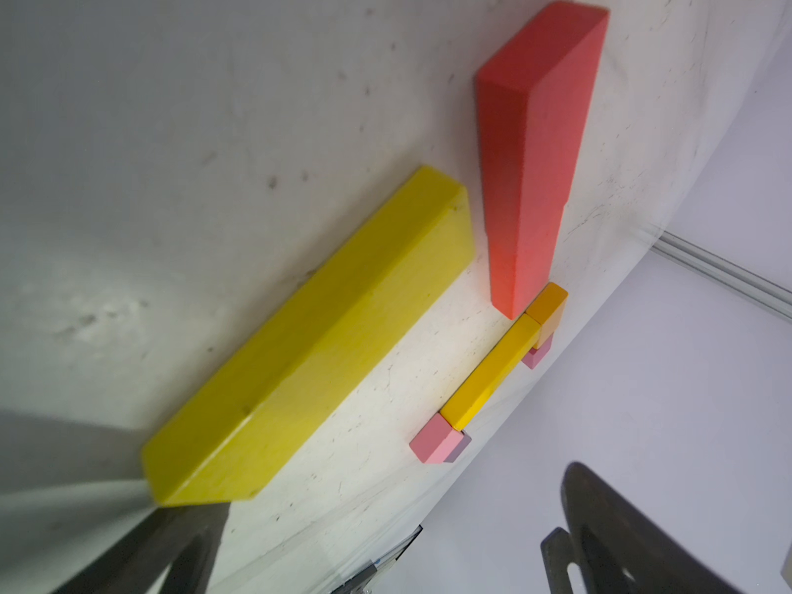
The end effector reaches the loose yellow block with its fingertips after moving 2.0 cm to the left, 4.6 cm up and 0.5 cm back.
